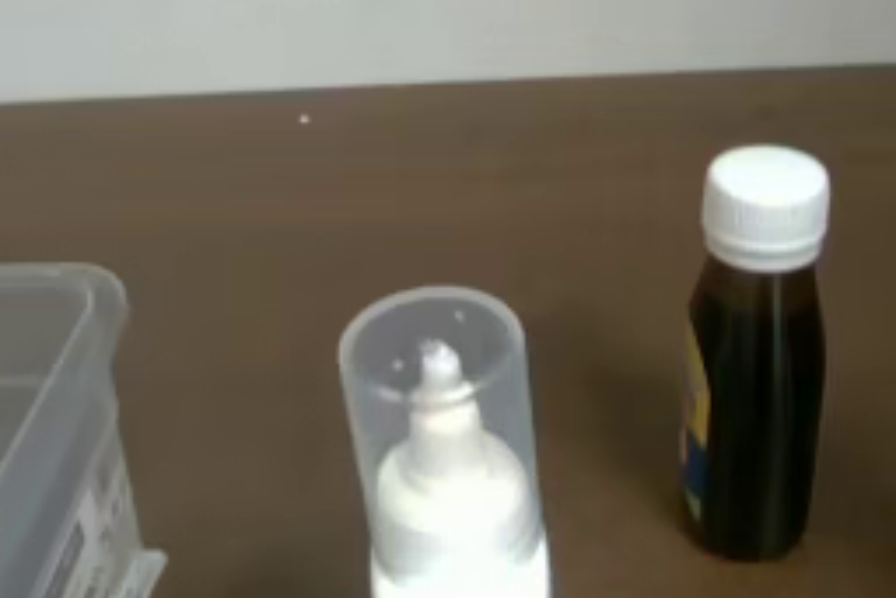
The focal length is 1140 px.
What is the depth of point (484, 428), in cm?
18.2
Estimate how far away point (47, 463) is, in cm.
24.0
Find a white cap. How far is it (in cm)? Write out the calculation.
Position in the image: (768, 197)
Endpoints: (766, 148), (766, 271)
Span in pixels = 271 - 148 = 123 px
Actual span ~ 3.2 cm
Distance from the camera = focal length * actual span / span in pixels = 1140 * 3.2 / 123 = 29.7 cm
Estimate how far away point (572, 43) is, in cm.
62.1
